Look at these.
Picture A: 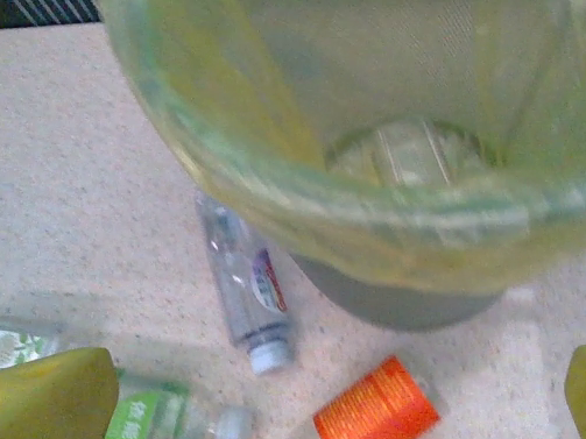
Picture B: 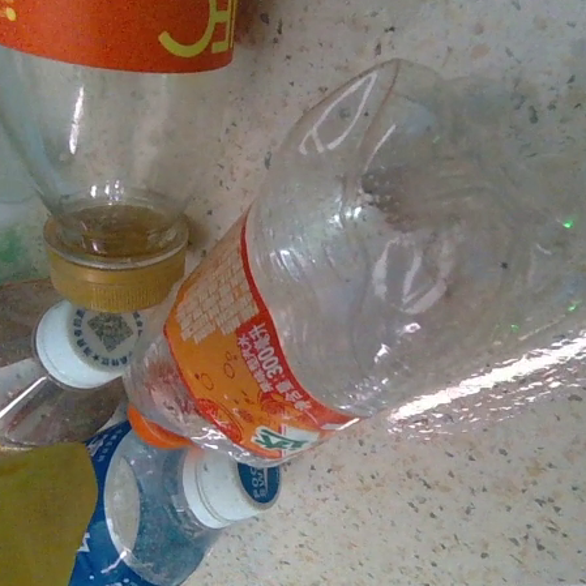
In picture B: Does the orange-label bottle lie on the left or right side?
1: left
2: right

1

